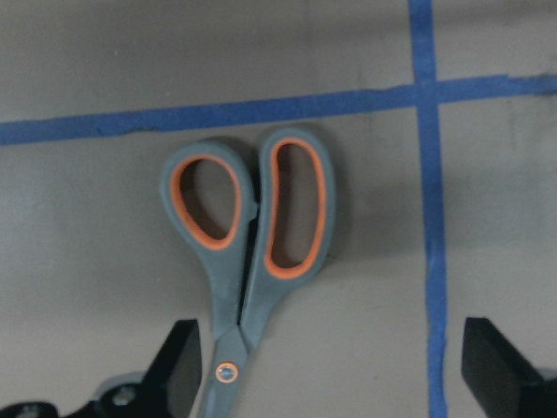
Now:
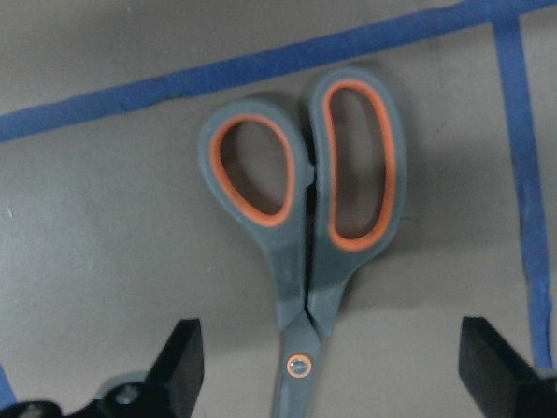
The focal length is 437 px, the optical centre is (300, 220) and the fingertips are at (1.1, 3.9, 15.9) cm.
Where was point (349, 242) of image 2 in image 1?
[280, 271]
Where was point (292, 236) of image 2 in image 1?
[233, 260]
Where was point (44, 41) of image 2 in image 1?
[36, 68]
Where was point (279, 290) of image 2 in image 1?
[217, 305]
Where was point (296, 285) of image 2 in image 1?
[231, 302]
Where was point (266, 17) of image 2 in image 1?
[232, 76]
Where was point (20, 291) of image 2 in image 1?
out of view
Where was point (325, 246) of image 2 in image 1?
[260, 272]
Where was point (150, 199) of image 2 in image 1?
[113, 214]
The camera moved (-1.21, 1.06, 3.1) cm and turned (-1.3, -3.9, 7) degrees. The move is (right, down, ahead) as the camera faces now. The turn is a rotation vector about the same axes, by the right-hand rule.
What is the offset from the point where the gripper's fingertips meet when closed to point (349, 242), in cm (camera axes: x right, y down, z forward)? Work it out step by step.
In image 1: (280, 271)
Lens distortion: small
Without the rotation = (280, 271) rotated by (1.3, 3.9, -7) degrees = (315, 261)
Disparity in x = 315 - 349 = -34 px
Pixels from centre = 315 - 300 = 15 px
Depth = (focal length * move right - pixels from centre * move ahead) / disparity = (437 * (-1.21) - 15 * 3.1) / (-34) = (-528.77 - 46.5) / (-34) = -575.27 / (-34) = 16.9 cm
Right of the camera = (x - centre x) * depth / focal length = (349 - 300) * 16.9 / 437 = 1.9 cm
Down from the camera = (y - centre y) * depth / focal length = (242 - 220) * 16.9 / 437 = 0.9 cm
Offset = (right, down, depth) - fingertips = (1.9, 0.9, 16.9) - (1.1, 3.9, 15.9) = (0.8, -3.0, 1.0) cm
If I closed now, would that point be between the fingertips? no
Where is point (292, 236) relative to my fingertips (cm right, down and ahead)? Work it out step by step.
In image 1: (233, 260)
Lens distortion: small
Without the rotation = (233, 260) rotated by (1.3, 3.9, -7) degrees = (268, 256)
Disparity in x = 268 - 292 = -24 px
Pixels from centre = 268 - 300 = -32 px
Depth = (focal length * move right - pixels from centre * move ahead) / disparity = (437 * (-1.21) - (-32) * 3.1) / (-24) = (-528.77 - (-99.2)) / (-24) = -429.57 / (-24) = 17.9 cm
Right of the camera = (x - centre x) * depth / focal length = (292 - 300) * 17.9 / 437 = -0.3 cm
Down from the camera = (y - centre y) * depth / focal length = (236 - 220) * 17.9 / 437 = 0.7 cm
Offset = (right, down, depth) - fingertips = (-0.3, 0.7, 17.9) - (1.1, 3.9, 15.9) = (-1.4, -3.2, 2.0) cm
If I closed now, would that point be between the fingertips? no
